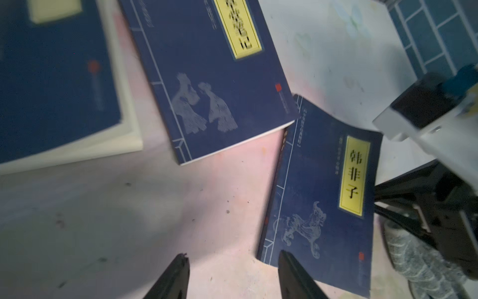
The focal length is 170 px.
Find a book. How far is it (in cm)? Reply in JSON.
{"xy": [319, 212], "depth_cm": 18.1}
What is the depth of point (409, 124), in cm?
14.0
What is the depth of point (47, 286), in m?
0.097
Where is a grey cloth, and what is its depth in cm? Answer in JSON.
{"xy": [429, 281], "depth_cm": 22.2}
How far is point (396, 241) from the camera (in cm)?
21.9
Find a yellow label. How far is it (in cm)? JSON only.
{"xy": [234, 14], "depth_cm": 17.0}
